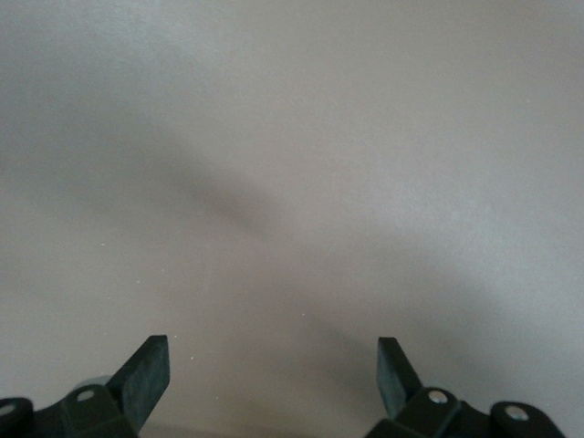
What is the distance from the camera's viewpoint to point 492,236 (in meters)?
0.301

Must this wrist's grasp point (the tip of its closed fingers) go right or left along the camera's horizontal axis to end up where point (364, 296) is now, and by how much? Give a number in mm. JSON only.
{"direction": "right", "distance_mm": 71}

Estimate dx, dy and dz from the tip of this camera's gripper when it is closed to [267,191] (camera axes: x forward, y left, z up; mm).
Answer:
(122, 11, 88)

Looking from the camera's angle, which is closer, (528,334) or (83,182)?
(83,182)

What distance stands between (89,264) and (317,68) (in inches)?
9.60

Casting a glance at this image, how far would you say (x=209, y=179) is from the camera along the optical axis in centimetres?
28.3

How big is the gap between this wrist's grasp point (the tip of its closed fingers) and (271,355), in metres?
0.167

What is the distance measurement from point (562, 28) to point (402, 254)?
20.7 cm

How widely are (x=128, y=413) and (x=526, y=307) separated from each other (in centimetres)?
33.3

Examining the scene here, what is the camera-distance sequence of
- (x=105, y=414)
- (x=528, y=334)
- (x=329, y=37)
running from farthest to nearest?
(x=528, y=334), (x=329, y=37), (x=105, y=414)

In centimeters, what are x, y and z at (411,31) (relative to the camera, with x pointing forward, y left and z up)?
(26.2, -8.7, 14.3)

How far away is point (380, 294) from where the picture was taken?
1.016ft

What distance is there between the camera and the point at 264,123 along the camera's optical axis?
0.274m

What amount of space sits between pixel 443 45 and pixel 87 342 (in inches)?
15.15

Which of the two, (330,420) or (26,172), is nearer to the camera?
(26,172)

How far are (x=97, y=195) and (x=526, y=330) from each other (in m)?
0.394

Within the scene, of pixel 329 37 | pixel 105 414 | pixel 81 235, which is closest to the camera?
pixel 105 414

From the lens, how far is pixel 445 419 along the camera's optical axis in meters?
0.095

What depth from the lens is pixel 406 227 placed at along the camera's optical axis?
11.68 inches

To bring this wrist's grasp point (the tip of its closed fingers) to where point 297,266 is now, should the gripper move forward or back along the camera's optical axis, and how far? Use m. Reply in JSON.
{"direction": "forward", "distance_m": 0.137}

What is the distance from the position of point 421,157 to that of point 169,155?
20.0cm

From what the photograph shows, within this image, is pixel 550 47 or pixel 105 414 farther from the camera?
pixel 550 47

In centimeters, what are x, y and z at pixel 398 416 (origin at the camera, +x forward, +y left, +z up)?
(9.3, -2.7, -5.1)

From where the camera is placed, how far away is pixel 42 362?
1.031 feet

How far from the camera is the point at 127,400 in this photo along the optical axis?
0.115 meters

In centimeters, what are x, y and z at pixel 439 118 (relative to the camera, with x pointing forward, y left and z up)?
(27.7, -11.4, 8.2)

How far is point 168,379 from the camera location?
6.03 inches
